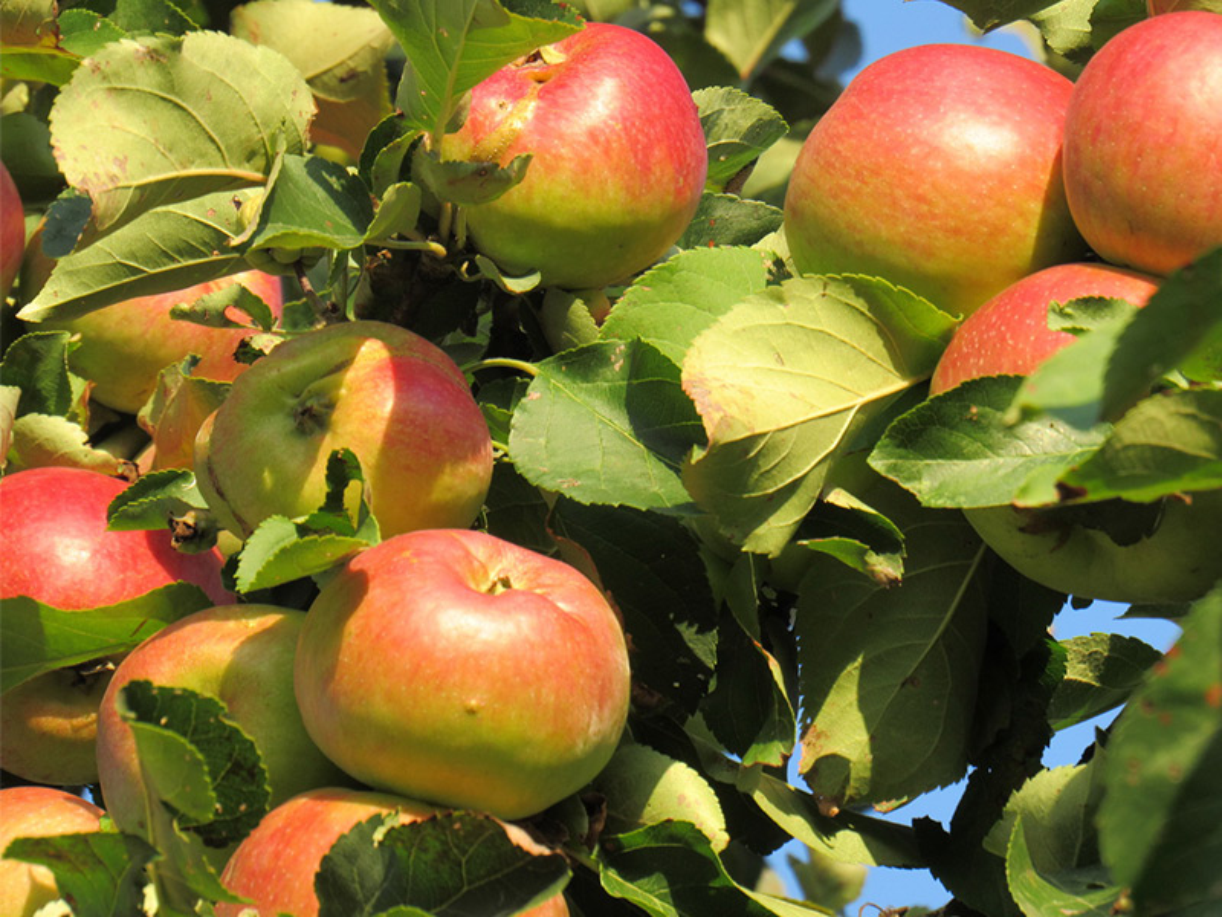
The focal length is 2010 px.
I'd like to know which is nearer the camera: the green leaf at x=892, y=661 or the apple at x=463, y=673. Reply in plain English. Between the green leaf at x=892, y=661 and the apple at x=463, y=673, the lens is nearest to the apple.
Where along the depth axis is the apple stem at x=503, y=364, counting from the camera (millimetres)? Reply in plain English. Along the camera's viewing axis, the apple stem at x=503, y=364 is 527 mm out.
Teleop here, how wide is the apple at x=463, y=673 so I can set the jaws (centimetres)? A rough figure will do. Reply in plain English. The width across the apple at x=463, y=673 works out to 7 cm.
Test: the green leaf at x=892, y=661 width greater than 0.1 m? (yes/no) no
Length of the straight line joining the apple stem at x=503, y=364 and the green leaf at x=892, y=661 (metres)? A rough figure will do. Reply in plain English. The actual distance between the apple stem at x=503, y=364 and the green leaf at x=892, y=661 is close to 0.13 m.
